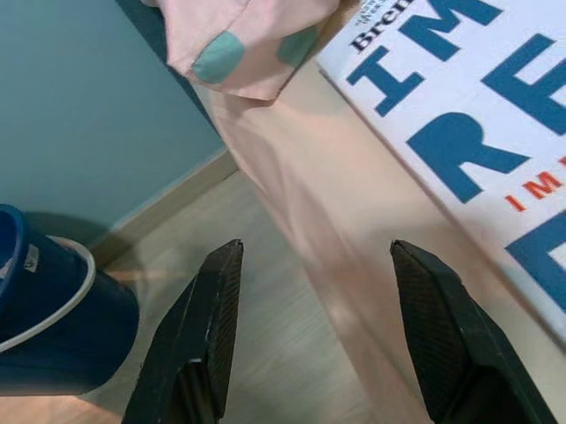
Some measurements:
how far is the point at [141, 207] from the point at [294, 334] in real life Around 461 millimetres.
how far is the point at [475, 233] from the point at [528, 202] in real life Around 18 millimetres.
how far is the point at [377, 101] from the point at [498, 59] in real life Around 48 millimetres.
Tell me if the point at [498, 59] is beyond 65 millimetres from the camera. yes
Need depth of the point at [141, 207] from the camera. Estimated at 815 millimetres.
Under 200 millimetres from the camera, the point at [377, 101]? yes
